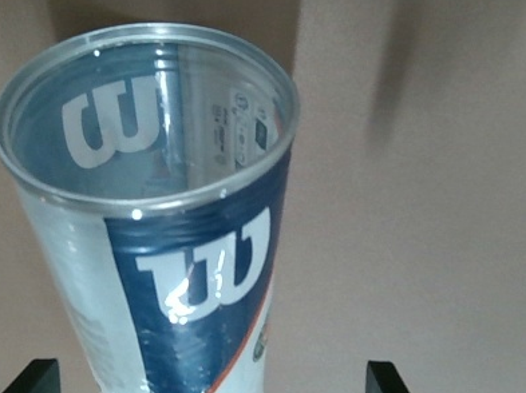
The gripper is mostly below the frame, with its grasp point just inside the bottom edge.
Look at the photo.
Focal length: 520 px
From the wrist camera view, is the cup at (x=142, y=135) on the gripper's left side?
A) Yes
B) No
A
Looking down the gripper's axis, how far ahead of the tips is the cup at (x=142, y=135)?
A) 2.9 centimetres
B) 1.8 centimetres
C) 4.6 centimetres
B
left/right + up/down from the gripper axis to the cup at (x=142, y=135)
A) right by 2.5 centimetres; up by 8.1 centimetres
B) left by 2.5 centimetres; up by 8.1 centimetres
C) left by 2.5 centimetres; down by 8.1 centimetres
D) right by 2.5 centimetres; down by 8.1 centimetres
B
